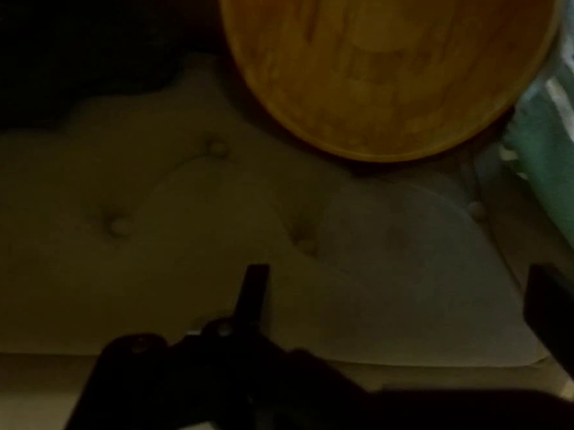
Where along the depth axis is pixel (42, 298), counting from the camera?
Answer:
36.3 centimeters
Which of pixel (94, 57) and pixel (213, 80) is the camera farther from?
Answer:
pixel (213, 80)
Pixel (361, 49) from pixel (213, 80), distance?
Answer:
16.1 centimeters
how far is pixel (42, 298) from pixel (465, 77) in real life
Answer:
42.3 centimeters
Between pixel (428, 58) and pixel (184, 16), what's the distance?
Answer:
25.1 centimeters
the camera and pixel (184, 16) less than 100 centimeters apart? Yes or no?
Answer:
yes
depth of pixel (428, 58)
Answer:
49.1 centimeters
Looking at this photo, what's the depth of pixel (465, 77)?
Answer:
46.7 centimeters
